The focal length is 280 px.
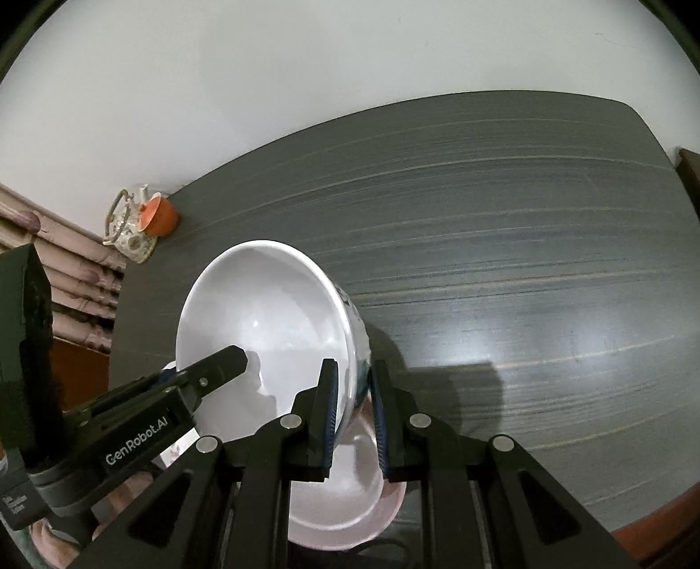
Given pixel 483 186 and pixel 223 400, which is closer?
pixel 223 400

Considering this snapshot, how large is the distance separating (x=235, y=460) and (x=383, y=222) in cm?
26.2

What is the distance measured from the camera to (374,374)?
4.35 inches

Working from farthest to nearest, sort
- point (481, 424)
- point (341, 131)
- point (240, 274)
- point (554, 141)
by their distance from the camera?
point (341, 131) → point (554, 141) → point (481, 424) → point (240, 274)

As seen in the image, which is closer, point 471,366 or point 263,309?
point 263,309

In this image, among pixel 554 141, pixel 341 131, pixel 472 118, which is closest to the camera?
pixel 554 141

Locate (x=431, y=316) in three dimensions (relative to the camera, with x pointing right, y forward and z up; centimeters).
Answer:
(7.2, 23.7, -2.8)

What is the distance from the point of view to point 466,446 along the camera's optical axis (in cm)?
6.7

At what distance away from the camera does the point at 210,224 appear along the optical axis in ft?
1.371

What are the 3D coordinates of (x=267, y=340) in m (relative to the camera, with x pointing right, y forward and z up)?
(-0.058, 0.184, -0.038)

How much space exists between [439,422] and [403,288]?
0.187 m

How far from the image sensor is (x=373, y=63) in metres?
0.288

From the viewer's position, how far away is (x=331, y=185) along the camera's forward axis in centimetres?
33.5

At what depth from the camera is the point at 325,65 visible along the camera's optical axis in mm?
294

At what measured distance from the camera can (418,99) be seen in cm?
33.9

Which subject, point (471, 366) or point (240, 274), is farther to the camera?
point (471, 366)

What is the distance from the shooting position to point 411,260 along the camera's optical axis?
0.860 ft

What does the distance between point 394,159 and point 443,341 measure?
0.731 ft

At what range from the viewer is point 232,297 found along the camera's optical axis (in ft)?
0.562

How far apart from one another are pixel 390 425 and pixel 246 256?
0.119 m

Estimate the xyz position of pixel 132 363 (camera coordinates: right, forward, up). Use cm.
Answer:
(-43.9, 41.0, -15.3)

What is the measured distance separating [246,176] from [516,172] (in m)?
0.402

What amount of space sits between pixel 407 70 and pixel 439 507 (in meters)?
0.431
